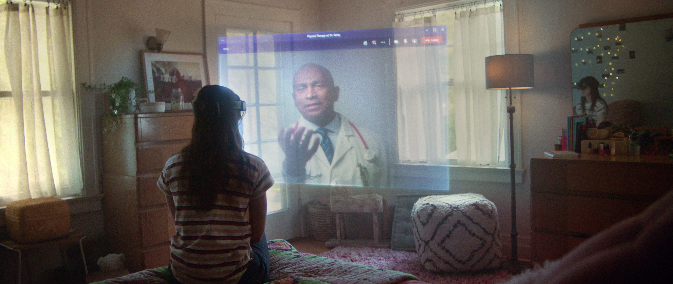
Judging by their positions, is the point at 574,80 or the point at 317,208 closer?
the point at 574,80

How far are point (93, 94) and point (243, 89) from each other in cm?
118

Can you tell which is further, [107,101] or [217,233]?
[107,101]

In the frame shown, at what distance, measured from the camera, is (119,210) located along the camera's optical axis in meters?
3.17

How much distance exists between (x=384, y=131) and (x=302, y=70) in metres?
0.91

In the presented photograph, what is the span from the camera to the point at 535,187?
9.21ft

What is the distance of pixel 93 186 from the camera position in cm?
328

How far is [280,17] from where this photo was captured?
4277 millimetres

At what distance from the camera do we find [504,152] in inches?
145

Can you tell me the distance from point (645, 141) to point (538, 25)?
45.5 inches

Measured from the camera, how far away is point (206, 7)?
3.77 metres

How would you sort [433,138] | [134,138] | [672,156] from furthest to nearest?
[433,138]
[134,138]
[672,156]

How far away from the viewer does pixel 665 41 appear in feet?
9.64

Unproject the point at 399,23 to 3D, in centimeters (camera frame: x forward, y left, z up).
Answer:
(409, -59, 112)

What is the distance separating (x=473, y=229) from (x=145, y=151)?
7.85ft

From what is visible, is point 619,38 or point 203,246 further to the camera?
point 619,38

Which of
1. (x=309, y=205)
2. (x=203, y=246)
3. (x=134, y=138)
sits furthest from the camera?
(x=309, y=205)

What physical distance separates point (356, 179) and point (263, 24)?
1726 mm

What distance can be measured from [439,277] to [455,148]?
123 centimetres

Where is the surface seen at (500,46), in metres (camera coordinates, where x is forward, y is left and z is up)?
(3.61, -1.37, 0.79)

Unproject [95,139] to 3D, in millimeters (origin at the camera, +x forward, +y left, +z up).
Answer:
(3262, 1817, 22)

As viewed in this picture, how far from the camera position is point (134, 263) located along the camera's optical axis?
10.2 feet

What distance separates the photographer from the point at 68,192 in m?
3.20
